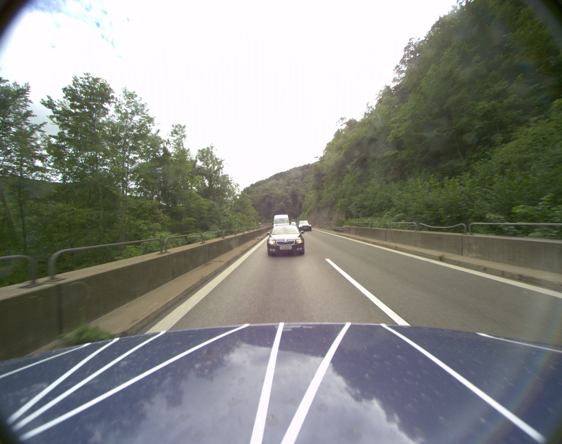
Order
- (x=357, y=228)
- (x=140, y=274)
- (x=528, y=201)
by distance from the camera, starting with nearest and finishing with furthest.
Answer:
(x=140, y=274) → (x=528, y=201) → (x=357, y=228)

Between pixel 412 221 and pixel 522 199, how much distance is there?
5.59m

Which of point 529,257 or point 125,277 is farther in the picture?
point 529,257

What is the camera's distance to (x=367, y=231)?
563 inches

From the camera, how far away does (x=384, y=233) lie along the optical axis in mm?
11787

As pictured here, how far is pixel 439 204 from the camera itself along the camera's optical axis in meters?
13.5

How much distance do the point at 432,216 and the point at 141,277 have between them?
14.7m

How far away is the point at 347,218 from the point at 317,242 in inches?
475

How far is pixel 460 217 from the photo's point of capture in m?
10.1

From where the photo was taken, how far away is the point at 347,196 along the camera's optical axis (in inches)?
1050

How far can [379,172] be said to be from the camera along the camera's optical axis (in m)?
24.5

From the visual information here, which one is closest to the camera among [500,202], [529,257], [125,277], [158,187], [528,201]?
[125,277]

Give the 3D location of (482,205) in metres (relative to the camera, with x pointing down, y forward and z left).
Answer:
(-0.84, 8.97, -9.12)

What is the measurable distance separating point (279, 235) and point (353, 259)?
427 cm

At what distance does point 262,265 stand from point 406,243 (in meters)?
7.16

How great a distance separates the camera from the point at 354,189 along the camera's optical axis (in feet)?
84.3

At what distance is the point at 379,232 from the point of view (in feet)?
41.3

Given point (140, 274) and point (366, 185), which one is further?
point (366, 185)

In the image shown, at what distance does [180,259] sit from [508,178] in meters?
15.8

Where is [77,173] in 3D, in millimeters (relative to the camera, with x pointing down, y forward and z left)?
(-5543, 21560, 22389)

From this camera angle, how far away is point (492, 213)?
28.3 ft

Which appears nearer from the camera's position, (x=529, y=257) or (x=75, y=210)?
(x=529, y=257)

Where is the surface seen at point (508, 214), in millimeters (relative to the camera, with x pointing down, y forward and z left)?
(-392, 8402, -9629)
